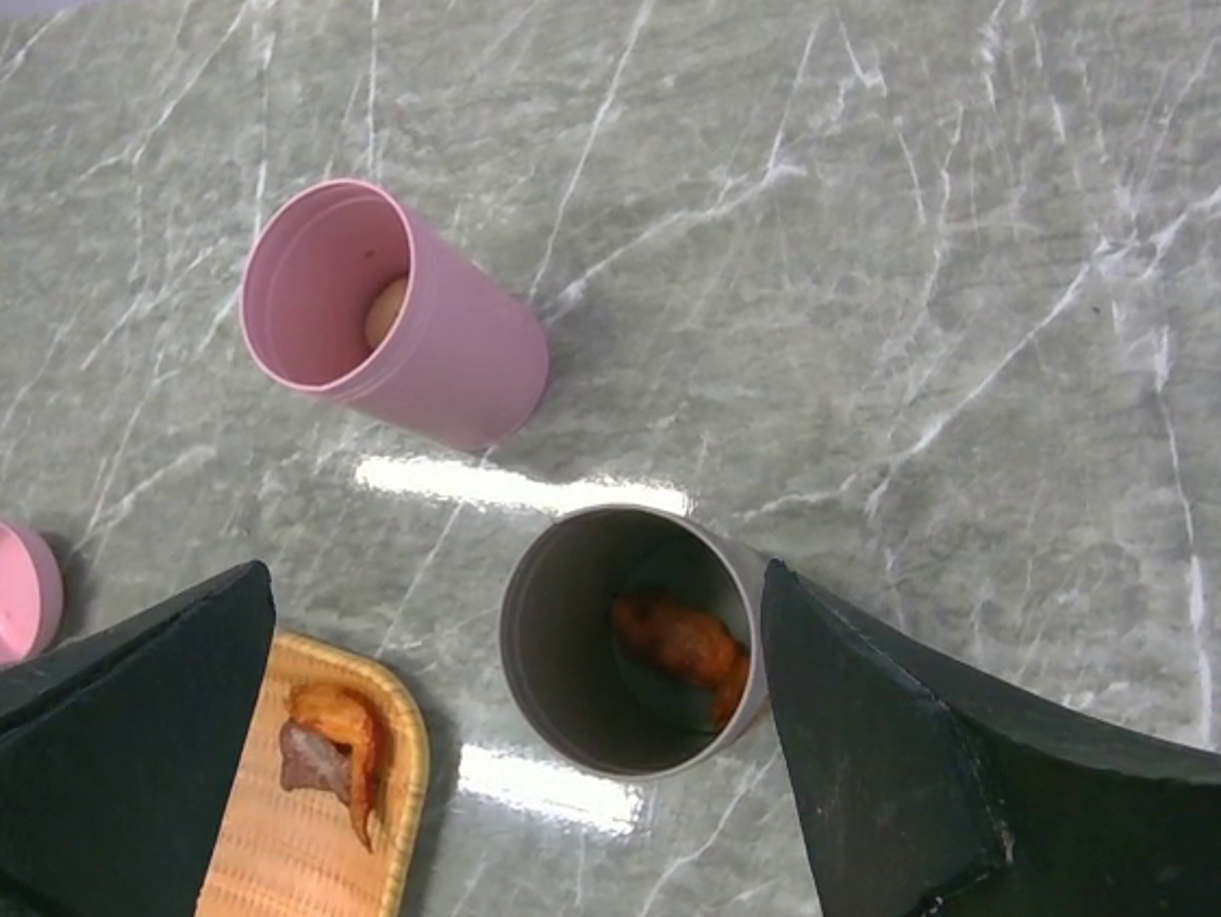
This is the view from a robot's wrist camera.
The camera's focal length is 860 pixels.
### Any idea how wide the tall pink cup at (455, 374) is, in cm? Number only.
9.5

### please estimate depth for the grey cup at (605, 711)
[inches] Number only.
16.5

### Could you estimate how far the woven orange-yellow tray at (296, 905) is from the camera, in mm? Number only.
525

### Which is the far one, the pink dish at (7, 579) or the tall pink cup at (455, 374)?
pink dish

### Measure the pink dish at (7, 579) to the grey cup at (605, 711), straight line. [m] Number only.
0.528

